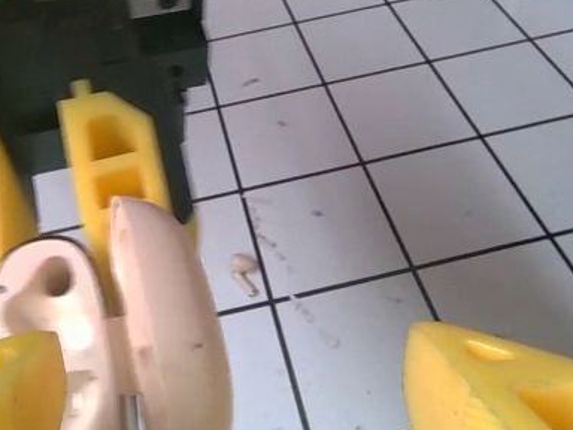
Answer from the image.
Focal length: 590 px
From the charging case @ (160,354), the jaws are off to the right as seen in the photo.
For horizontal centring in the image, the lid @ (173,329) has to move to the right.
